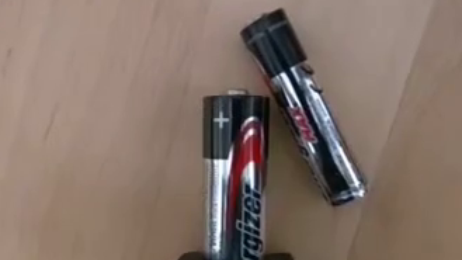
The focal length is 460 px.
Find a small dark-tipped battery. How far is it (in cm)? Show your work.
Location: (235, 111)
Edges: (205, 208), (264, 208)
Span in pixels = 264 - 205 = 59 px
True span: about 1.1 cm
Depth = focal length * true span / span in pixels = 460 * 1.1 / 59 = 8.6 cm
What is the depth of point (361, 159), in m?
0.088
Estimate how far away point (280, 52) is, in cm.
8.2
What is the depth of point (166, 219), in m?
0.093
